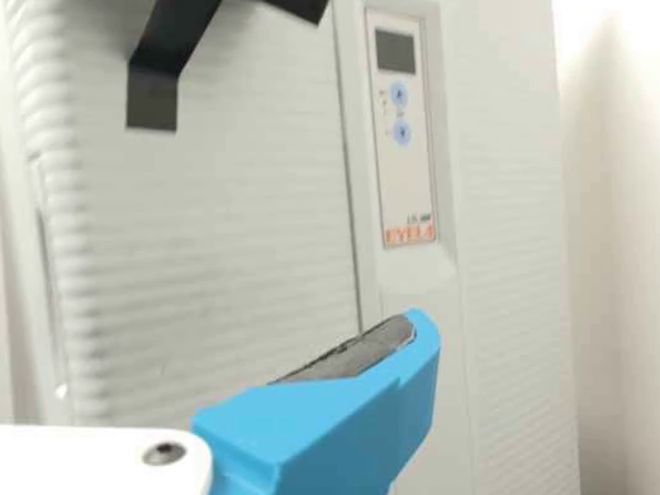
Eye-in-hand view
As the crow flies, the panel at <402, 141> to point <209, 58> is 9.0 cm.
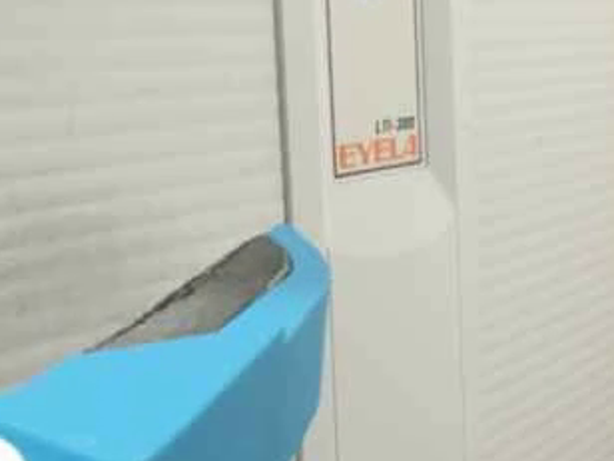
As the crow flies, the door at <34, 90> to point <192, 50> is 3.7 cm.
